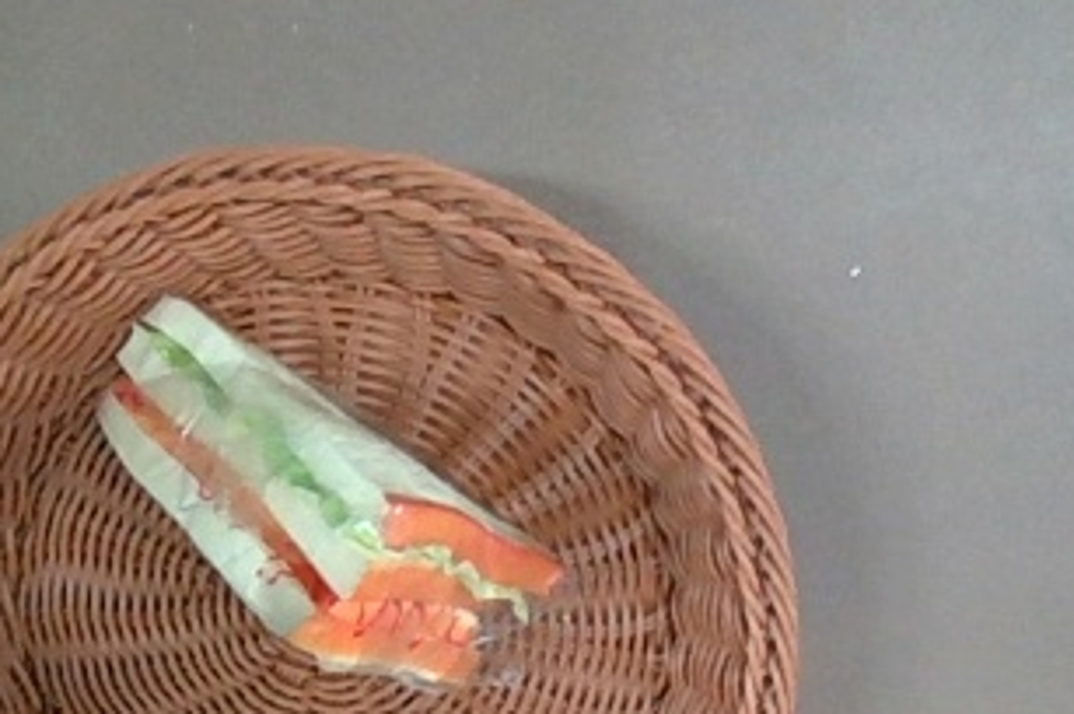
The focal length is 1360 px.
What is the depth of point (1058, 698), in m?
0.463
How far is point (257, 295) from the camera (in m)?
0.433
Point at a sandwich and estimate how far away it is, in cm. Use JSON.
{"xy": [323, 530], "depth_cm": 33.7}
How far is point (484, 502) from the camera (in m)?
0.438
